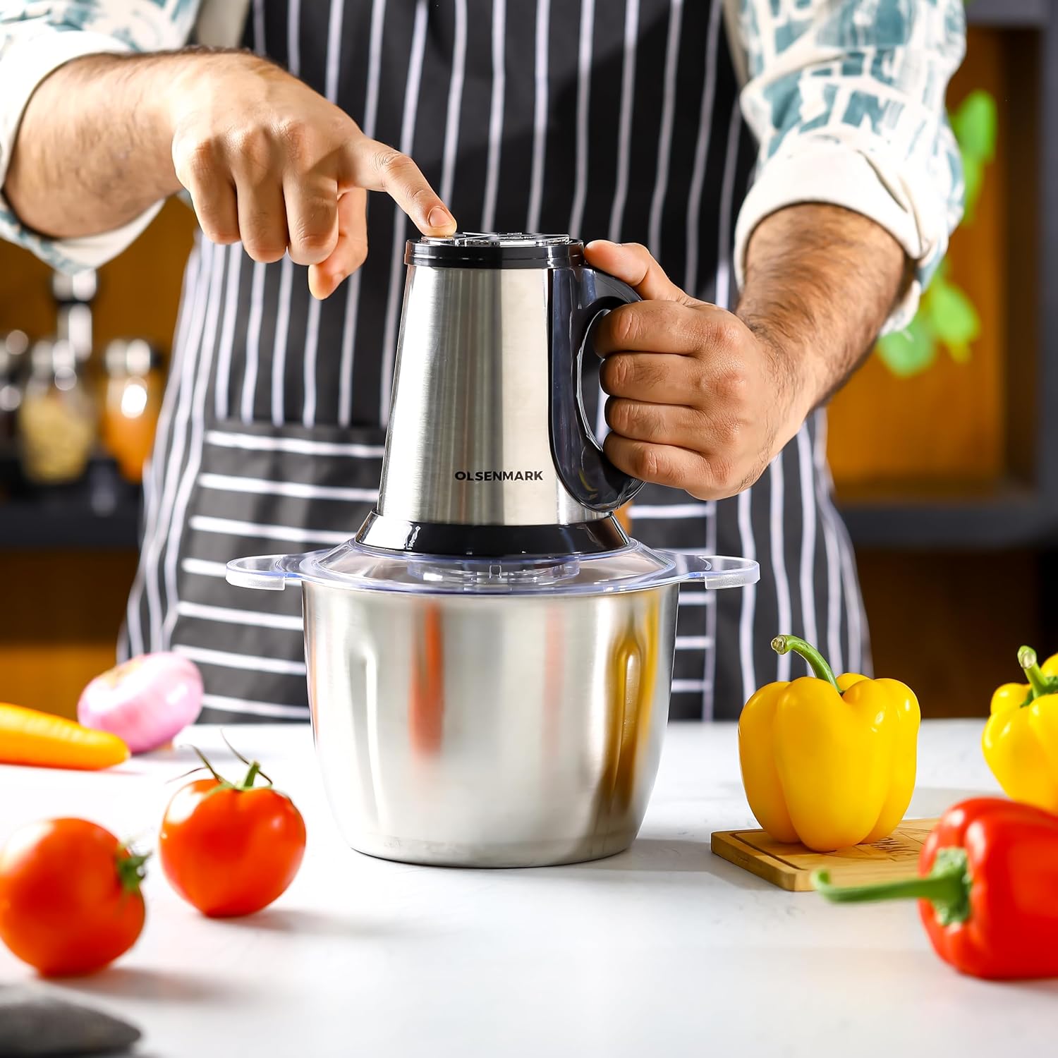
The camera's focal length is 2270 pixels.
estimated depth of the stainless steel bowl at [490, 693]	104 centimetres.
viewer distance to the red tomato at [230, 844]	99 centimetres.
the transparent plastic lid at [493, 569] distance from lens	106 centimetres.
range to point [864, 50]	144 centimetres.
nearer of point [453, 183] and the yellow bell pepper at [827, 755]	The yellow bell pepper at [827, 755].
closer to camera (point [891, 731] vs point [939, 767])	Point [891, 731].
camera depth of the black plastic lid at [495, 251]	105 centimetres.
